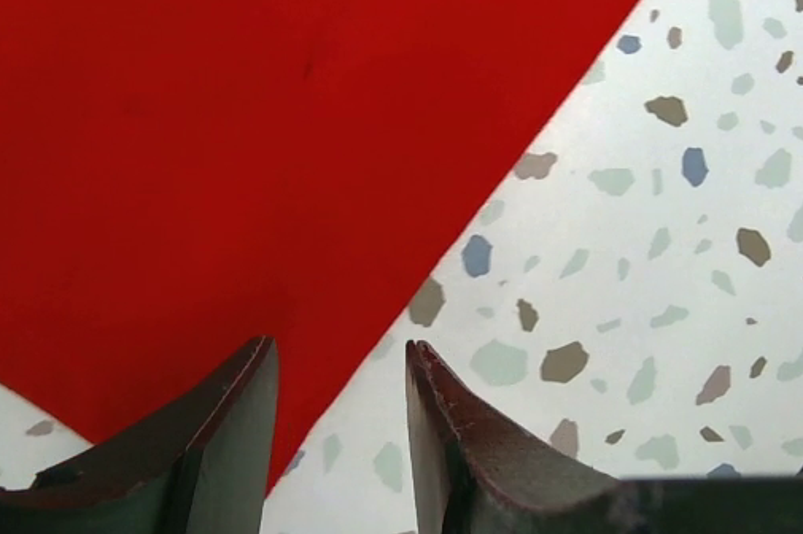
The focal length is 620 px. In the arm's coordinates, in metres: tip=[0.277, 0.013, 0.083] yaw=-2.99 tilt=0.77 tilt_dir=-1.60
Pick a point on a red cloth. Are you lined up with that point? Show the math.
Red cloth: at (185, 108)
Where the gripper would land if lowered straight down: (311, 301)
Offset right in the image ≈ -0.042 m
Offset up in the image ≈ 0.066 m
Image right, in the arm's axes = (cos(yaw), sin(yaw)) = (cos(-2.99), sin(-2.99)) = (-0.989, -0.151)
Image up, in the arm's axes = (-sin(yaw), cos(yaw)) = (0.151, -0.989)
Move = offset right × image right + offset up × image up = -0.042 × (-0.989, -0.151) + 0.066 × (0.151, -0.989) = (0.052, -0.059) m
Target = tip + move = (0.277, 0.013) + (0.052, -0.059) = (0.329, -0.046) m
Length of the move = √(0.052² + (-0.059)²) = 0.079 m
Lined up (within 0.02 m)? 0.079 ≥ 0.02, so no
